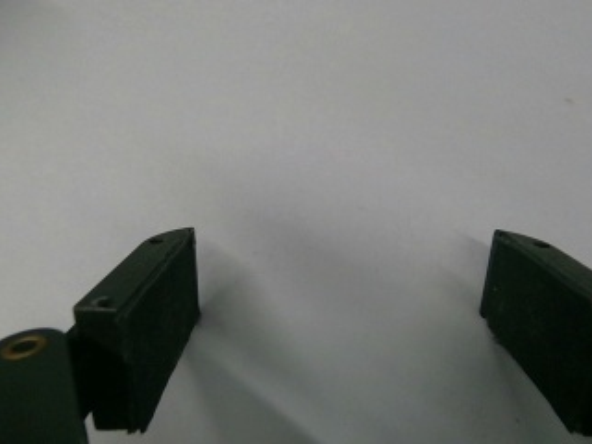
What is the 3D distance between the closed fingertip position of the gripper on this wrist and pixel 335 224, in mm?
8

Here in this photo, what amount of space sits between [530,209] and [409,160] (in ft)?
0.123

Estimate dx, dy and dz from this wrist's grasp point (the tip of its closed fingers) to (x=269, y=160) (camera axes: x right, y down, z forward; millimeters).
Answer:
(-19, -28, 15)

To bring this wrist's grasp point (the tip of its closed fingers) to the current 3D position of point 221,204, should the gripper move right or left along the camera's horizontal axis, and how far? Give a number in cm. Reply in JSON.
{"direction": "left", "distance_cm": 3.2}

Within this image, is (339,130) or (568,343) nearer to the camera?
(568,343)

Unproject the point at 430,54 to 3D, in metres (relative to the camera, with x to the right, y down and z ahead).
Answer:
(0.050, -0.062, 0.149)

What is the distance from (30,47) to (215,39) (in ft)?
0.243

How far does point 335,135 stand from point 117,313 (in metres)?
0.091

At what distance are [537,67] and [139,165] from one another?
5.63 inches

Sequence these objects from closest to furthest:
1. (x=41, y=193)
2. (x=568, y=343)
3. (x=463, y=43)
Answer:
(x=568, y=343)
(x=41, y=193)
(x=463, y=43)

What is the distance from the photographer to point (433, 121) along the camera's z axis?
0.133 metres

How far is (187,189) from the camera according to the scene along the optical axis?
0.405 feet

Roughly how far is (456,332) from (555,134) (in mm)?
77

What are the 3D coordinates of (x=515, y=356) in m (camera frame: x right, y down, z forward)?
(0.043, 0.026, 0.077)

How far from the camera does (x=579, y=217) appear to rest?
0.113 metres

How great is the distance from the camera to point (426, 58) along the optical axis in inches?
5.81

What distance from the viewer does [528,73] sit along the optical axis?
142mm

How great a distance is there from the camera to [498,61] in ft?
0.477

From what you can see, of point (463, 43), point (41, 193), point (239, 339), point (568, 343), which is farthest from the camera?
point (463, 43)

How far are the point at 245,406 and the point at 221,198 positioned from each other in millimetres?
58

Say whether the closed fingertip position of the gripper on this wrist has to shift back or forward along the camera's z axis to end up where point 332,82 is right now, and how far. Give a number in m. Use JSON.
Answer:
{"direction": "forward", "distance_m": 0.031}

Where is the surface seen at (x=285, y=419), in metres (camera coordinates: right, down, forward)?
(-0.002, 0.045, 0.092)

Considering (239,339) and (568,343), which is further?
(239,339)

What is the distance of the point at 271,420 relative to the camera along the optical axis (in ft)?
0.300

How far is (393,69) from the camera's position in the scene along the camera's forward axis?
14.5cm

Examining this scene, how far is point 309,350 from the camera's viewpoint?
0.324 ft
